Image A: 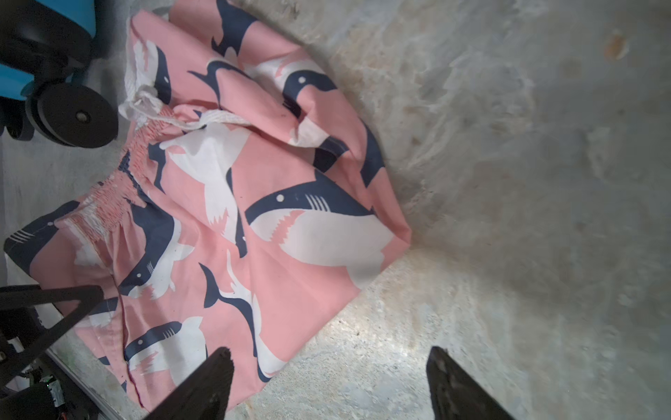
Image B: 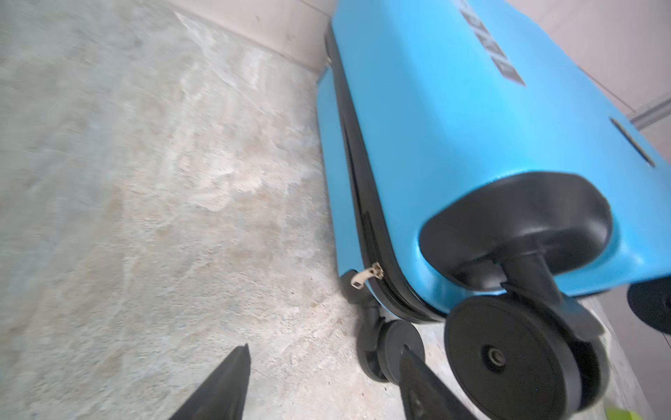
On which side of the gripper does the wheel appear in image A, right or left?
left
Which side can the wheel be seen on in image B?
right
